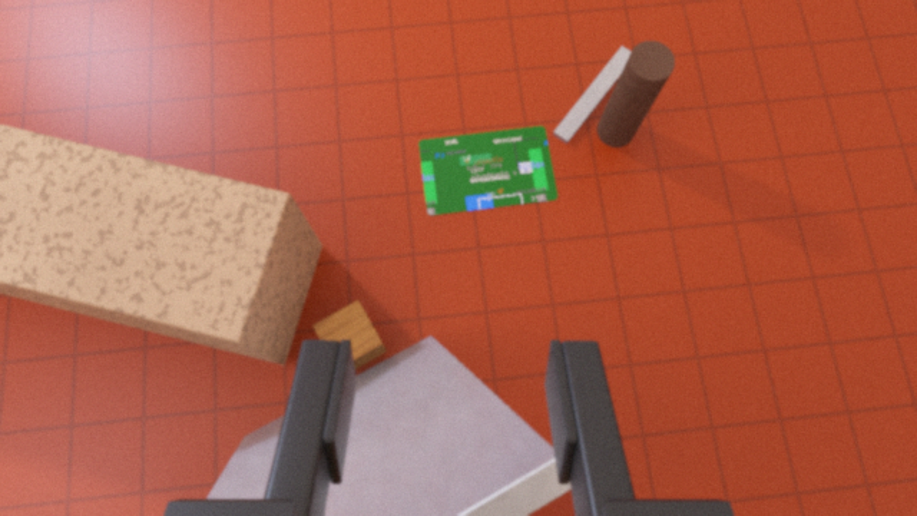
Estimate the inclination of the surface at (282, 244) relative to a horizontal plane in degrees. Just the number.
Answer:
90
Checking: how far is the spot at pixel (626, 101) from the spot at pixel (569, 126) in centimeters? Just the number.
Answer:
5.9
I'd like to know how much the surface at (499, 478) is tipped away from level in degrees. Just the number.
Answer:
72
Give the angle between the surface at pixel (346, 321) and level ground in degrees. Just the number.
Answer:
0
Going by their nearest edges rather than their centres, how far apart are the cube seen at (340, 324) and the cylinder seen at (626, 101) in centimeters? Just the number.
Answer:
19.3
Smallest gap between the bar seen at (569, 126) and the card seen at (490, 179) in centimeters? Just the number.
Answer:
0.4
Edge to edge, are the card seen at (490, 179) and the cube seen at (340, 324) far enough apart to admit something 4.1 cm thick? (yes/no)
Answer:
Yes
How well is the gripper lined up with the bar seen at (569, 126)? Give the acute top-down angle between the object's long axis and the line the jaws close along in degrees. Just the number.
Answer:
53
